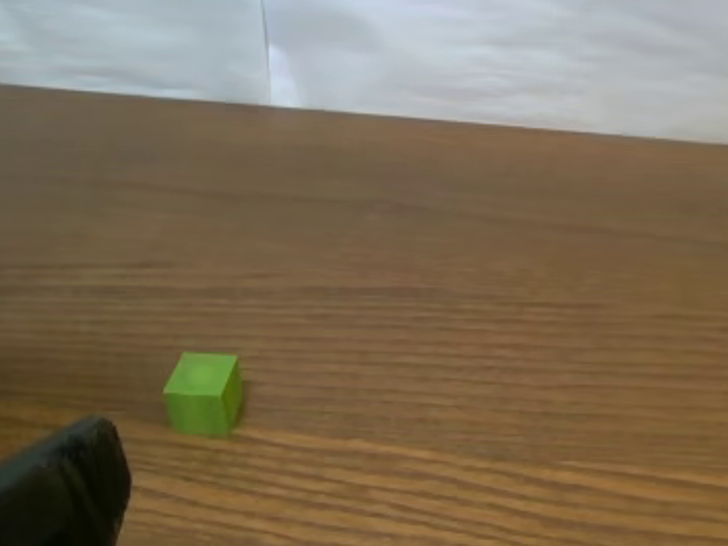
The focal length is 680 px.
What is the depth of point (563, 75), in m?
0.604
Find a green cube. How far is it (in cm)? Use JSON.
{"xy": [201, 391], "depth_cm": 30.5}
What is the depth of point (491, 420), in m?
0.334
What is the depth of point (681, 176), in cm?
56.9
